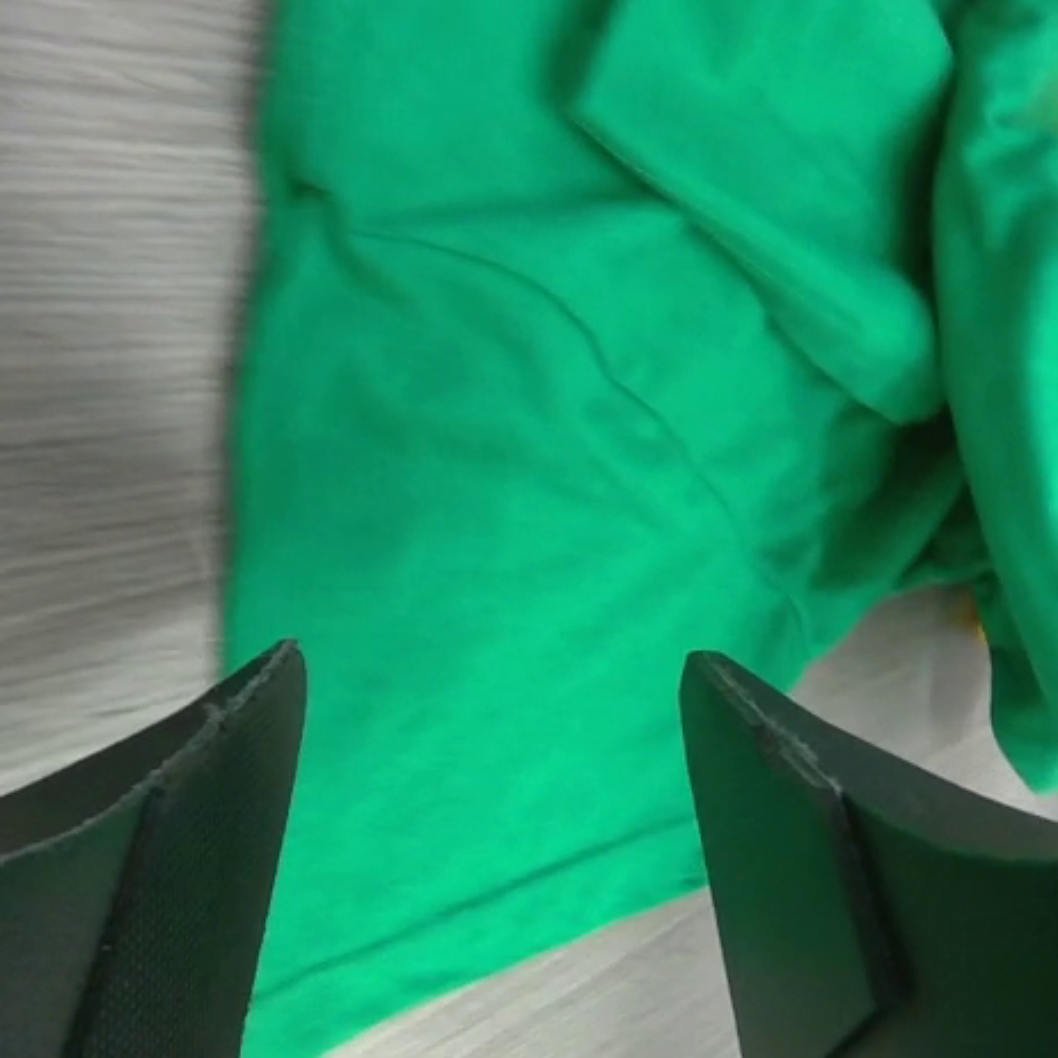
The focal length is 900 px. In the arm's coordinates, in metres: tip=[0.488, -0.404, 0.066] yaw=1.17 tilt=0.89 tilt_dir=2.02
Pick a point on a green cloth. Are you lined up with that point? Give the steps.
Green cloth: pixel (688, 321)
Where the gripper would land if lowered vertically: (368, 604)
Gap right in the picture ≈ 0.089 m
Gap up in the picture ≈ 0.055 m
Picture right, in the arm's axes = (cos(yaw), sin(yaw)) = (cos(1.17), sin(1.17)) = (0.390, 0.921)
Picture up, in the arm's axes = (-sin(yaw), cos(yaw)) = (-0.921, 0.390)
Move = gap right · picture right + gap up · picture up = 0.089 · (0.390, 0.921) + 0.055 · (-0.921, 0.390) = (-0.016, 0.103) m
New position = tip + move = (0.488, -0.404) + (-0.016, 0.103) = (0.472, -0.301) m
Length of the move = √((-0.016)² + 0.103²) = 0.104 m
Lined up (within 0.02 m)? 0.104 ≥ 0.02, so no
